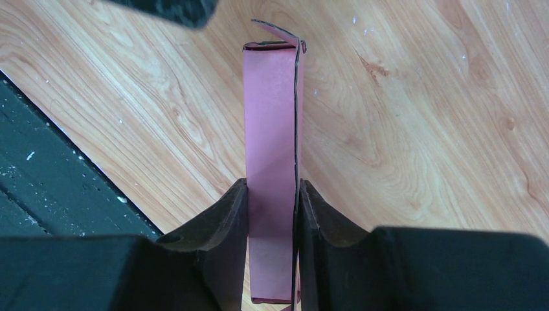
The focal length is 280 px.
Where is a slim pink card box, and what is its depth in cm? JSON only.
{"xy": [273, 58], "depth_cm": 11.0}
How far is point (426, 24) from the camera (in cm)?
18.8
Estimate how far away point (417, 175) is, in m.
0.213
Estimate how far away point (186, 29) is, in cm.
18.6
